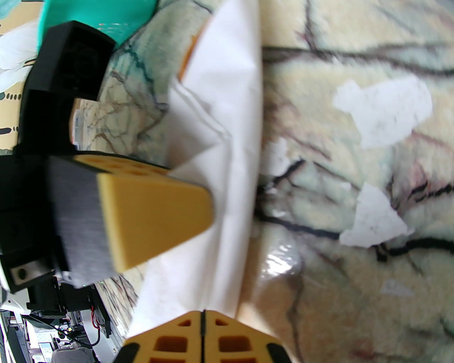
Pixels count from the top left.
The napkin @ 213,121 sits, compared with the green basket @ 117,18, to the right in the photo.
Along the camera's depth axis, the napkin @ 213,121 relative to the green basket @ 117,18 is closer.
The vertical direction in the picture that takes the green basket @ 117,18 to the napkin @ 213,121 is down.
